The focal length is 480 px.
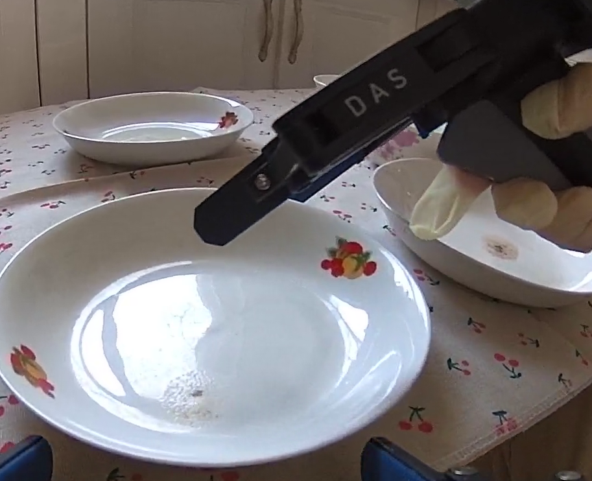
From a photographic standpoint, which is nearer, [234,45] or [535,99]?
[535,99]

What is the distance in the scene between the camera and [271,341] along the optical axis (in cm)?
20.6

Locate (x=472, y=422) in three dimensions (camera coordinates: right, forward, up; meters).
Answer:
(0.076, 0.182, -0.071)

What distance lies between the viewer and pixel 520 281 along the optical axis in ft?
0.756

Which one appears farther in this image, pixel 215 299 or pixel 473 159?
pixel 215 299

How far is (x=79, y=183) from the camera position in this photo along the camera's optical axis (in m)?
0.340

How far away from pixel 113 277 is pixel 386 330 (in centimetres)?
13.1

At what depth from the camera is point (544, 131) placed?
15.7cm

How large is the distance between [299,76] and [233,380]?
91.5 cm

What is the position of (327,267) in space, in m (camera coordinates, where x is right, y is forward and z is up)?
(0.016, 0.248, -0.013)

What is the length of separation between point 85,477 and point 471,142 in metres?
0.180

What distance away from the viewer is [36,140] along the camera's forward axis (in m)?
0.430

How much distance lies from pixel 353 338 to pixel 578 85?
14.3cm

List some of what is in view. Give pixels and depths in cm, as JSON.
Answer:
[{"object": "large white plate", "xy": [209, 326], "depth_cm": 20.9}, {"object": "table", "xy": [539, 365], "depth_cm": 22.2}]

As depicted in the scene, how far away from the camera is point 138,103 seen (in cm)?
48.0

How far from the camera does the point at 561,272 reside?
305 mm

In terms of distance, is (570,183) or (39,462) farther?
(570,183)

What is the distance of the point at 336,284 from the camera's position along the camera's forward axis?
24.1 cm
